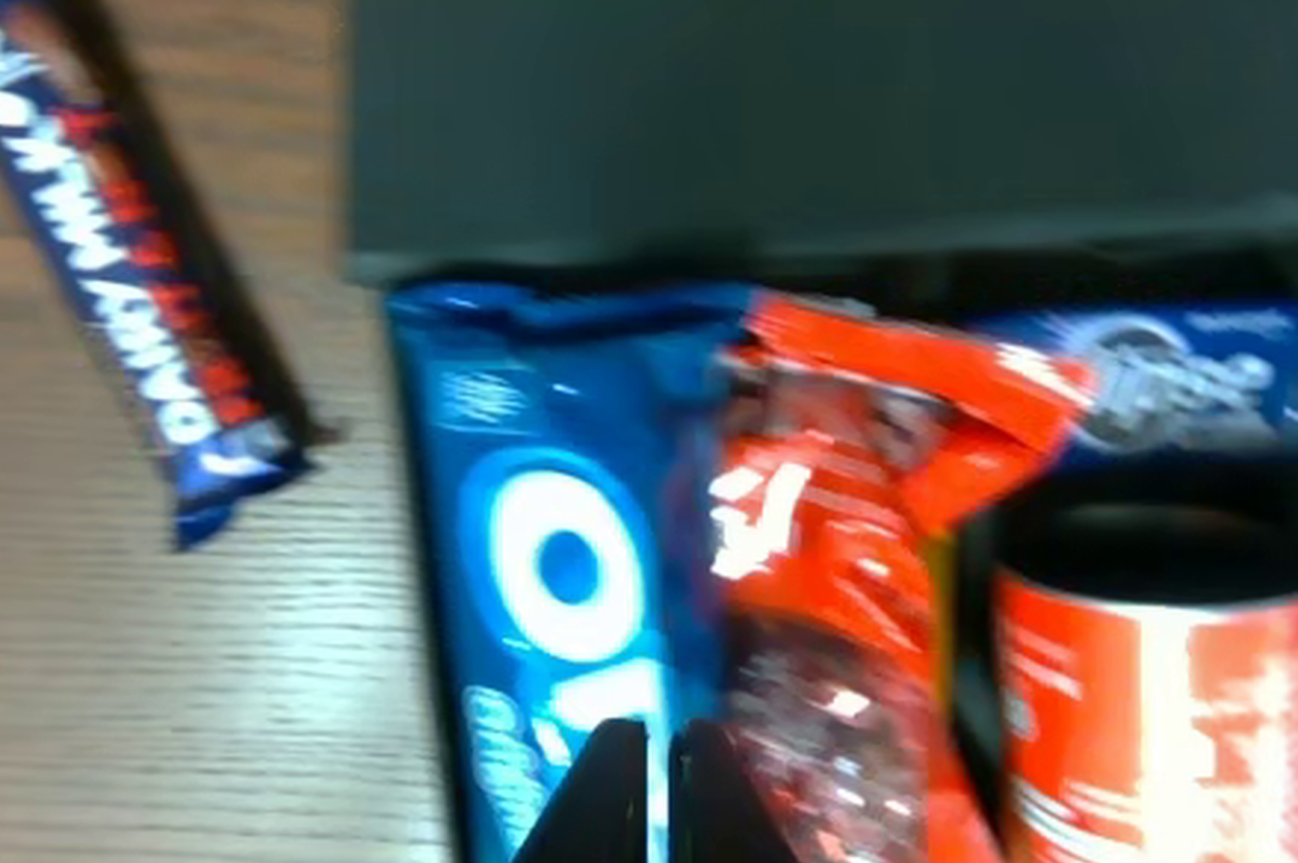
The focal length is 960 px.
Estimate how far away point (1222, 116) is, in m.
0.153
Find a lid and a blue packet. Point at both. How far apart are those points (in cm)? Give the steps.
Lid: at (773, 75), depth ≈ 15.7 cm
Blue packet: at (1207, 365), depth ≈ 20.7 cm
Gap across the image ≈ 11.0 cm
Depth gap = 20.7 - 15.7 = 5.0 cm
Distance = sqrt(gap across the image^2 + depth gap^2) = sqrt(11.0^2 + 5.0^2) = 12.1 cm
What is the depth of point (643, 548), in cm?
14.3
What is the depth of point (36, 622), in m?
0.244
